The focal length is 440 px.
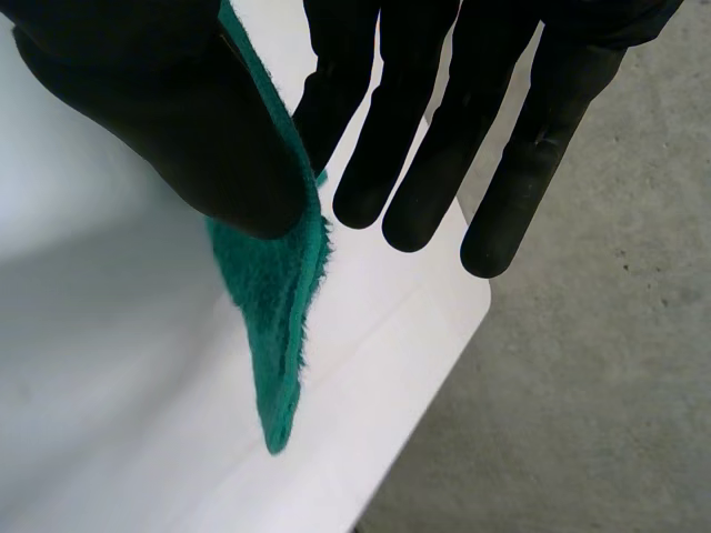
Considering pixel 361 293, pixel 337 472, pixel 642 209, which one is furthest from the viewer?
pixel 642 209

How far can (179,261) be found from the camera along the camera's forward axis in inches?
12.76

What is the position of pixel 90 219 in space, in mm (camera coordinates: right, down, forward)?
(-170, -28, 283)

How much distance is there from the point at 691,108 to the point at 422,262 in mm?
388

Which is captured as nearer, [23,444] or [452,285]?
[23,444]

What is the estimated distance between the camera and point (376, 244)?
522 millimetres

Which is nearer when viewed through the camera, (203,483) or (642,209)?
(203,483)

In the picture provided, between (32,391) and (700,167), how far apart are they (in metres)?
0.734

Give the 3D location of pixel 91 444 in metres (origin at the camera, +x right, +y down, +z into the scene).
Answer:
(-0.153, 0.107, 0.254)

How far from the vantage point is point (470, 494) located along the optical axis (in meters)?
1.001

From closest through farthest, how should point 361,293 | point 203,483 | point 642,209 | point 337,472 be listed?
point 203,483 < point 337,472 < point 361,293 < point 642,209

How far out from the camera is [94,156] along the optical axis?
295 mm

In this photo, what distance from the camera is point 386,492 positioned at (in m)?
1.169

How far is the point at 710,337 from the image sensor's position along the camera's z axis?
627 millimetres

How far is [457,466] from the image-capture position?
99.2cm

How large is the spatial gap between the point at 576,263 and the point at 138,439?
2.136ft

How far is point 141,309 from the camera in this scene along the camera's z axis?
0.295m

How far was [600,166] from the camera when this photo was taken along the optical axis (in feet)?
2.042

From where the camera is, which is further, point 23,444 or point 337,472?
point 337,472

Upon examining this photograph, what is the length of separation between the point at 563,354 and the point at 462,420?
0.927ft

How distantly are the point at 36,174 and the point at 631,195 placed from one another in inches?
27.03

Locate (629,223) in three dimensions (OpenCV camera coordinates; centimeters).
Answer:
(40.2, -5.7, 62.9)

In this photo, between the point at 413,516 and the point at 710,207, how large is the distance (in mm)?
987
